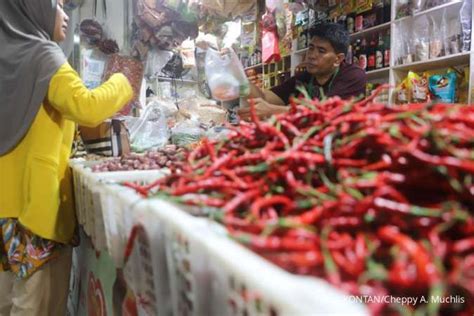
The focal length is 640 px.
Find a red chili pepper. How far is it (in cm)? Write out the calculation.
Position in the image: (414, 252)
Edges: (385, 226), (437, 280)
Span in the image = sqrt((437 - 385)^2 + (280 - 226)^2) = 75 px
True span ≈ 10.0 cm
Distance from the camera = focal length * true span / span in the image = 640 * 10.0 / 75 = 85.3 cm
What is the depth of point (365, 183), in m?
0.923
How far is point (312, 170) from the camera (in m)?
0.963
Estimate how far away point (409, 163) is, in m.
0.938
